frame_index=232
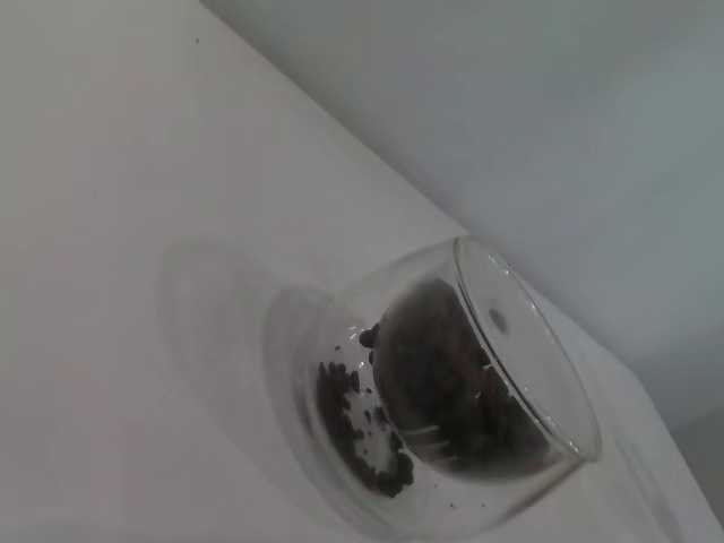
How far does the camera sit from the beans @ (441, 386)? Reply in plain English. Around 22 cm.
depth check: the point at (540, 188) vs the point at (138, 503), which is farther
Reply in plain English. The point at (540, 188) is the more distant one.
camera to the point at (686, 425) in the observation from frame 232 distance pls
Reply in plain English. Approximately 105 cm.
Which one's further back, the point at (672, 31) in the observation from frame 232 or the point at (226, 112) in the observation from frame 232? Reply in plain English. The point at (672, 31) in the observation from frame 232 is the more distant one.
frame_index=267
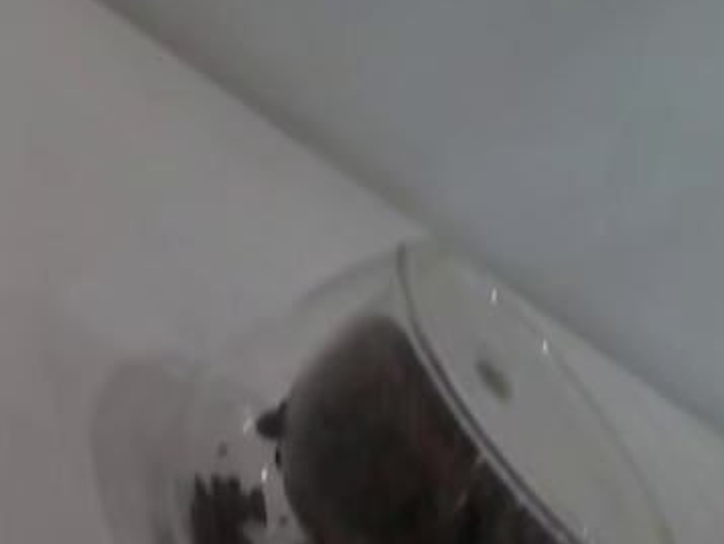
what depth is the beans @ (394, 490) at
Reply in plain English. About 24 cm from the camera.
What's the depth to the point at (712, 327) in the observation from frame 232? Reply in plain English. It's roughly 85 cm from the lens.
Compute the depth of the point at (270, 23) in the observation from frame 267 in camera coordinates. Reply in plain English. Maybe 52 cm.
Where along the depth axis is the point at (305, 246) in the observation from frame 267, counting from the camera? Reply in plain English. I'd say 47 cm.
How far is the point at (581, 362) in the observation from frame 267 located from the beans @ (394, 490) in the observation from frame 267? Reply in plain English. Best guess: 50 cm.
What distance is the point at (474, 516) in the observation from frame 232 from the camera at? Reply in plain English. The point at (474, 516) in the observation from frame 232 sits about 31 cm away.
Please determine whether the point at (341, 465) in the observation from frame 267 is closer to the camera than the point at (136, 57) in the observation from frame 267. yes
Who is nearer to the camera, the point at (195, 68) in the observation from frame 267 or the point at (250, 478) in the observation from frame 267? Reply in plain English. The point at (250, 478) in the observation from frame 267 is closer to the camera.
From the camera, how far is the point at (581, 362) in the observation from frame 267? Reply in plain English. 72 cm from the camera.
